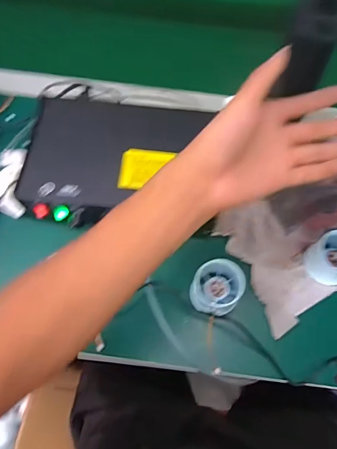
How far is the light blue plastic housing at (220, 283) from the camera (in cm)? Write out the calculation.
Opposite edges: (217, 258), (217, 316)
True span ~ 6.6 cm
Apparent span = 316 - 258 = 58 px
Focal length ~ 360 px
Depth = focal length * true span / apparent span = 360 * 6.6 / 58 = 41.0 cm
